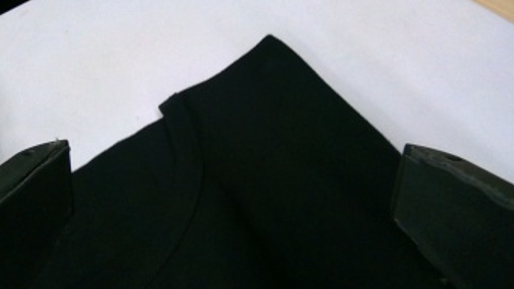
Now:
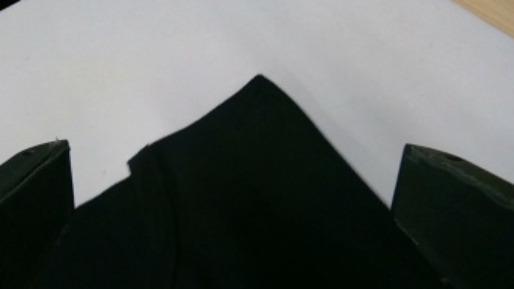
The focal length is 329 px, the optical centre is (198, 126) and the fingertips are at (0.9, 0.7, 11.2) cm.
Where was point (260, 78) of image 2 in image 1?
[270, 38]
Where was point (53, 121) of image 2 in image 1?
[92, 78]
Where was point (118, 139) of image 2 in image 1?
[149, 89]
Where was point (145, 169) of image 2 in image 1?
[175, 113]
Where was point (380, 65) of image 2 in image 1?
[371, 29]
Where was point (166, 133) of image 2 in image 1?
[191, 83]
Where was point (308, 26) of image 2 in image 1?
out of view
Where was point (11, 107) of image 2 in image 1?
[54, 69]
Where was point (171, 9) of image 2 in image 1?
out of view
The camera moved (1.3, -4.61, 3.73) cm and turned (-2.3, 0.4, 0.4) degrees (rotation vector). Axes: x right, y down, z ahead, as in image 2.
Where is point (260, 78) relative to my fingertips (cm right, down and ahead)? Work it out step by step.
Same point in image 1: (270, 38)
Lens distortion: small
With the camera's turn undone = (270, 38) rotated by (2.3, -0.4, -0.4) degrees = (268, 23)
Parallax in y = 23 - 78 = -55 px
Pixels from centre = 23 - 126 = -103 px
Depth = (focal length * move down - pixels from centre * move ahead) / parallax = (329 * (-4.61) - (-103) * 3.73) / (-55) = (-1516.69 - (-384.19)) / (-55) = -1132.5 / (-55) = 20.6 cm
Right of the camera = (x - centre x) * depth / focal length = (260 - 198) * 20.6 / 329 = 3.9 cm
Down from the camera = (y - centre y) * depth / focal length = (78 - 126) * 20.6 / 329 = -3.0 cm
Offset = (right, down, depth) - fingertips = (3.9, -3.0, 20.6) - (0.9, 0.7, 11.2) = (3.0, -3.7, 9.4) cm
Would closing now pinch that exact spot? no
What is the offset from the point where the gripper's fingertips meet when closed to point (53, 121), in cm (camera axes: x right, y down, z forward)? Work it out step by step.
Same point in image 1: (92, 78)
Lens distortion: small
With the camera's turn undone = (92, 78) rotated by (2.3, -0.4, -0.4) degrees = (88, 65)
Parallax in y = 65 - 121 = -56 px
Pixels from centre = 65 - 126 = -61 px
Depth = (focal length * move down - pixels from centre * move ahead) / parallax = (329 * (-4.61) - (-61) * 3.73) / (-56) = (-1516.69 - (-227.53)) / (-56) = -1289.16 / (-56) = 23.0 cm
Right of the camera = (x - centre x) * depth / focal length = (53 - 198) * 23.0 / 329 = -10.1 cm
Down from the camera = (y - centre y) * depth / focal length = (121 - 126) * 23.0 / 329 = -0.3 cm
Offset = (right, down, depth) - fingertips = (-10.1, -0.3, 23.0) - (0.9, 0.7, 11.2) = (-11.0, -1.0, 11.8) cm
Would closing now pinch that exact spot? no
